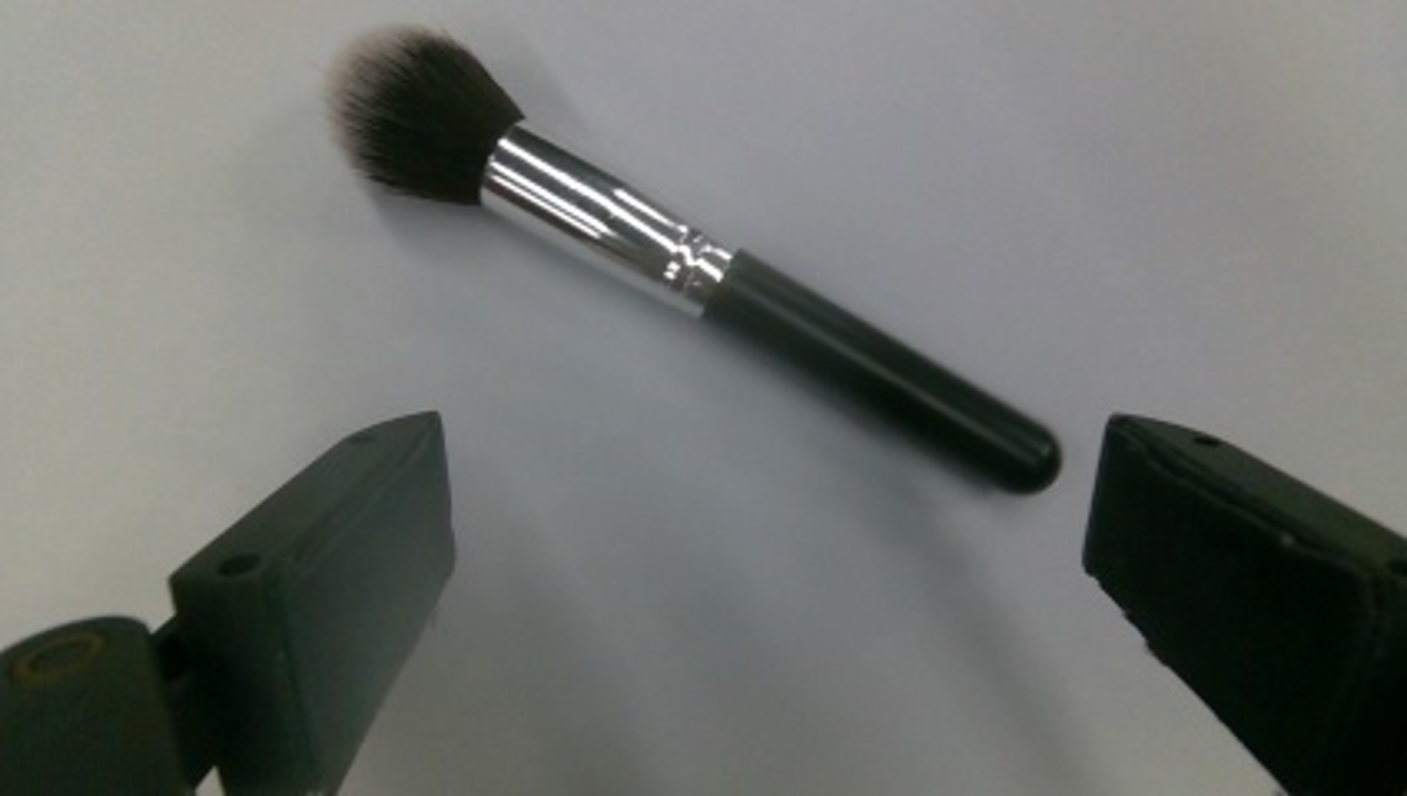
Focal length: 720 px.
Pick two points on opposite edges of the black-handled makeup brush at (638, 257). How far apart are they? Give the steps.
Physical size ≈ 15.2 cm
Edge pixels: (342, 63), (930, 449)
Apparent size = √((930 − 342)² + (449 − 63)²) = 703 px
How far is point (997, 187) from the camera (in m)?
0.158
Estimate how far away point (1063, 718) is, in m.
0.154
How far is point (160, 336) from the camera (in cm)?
15.7
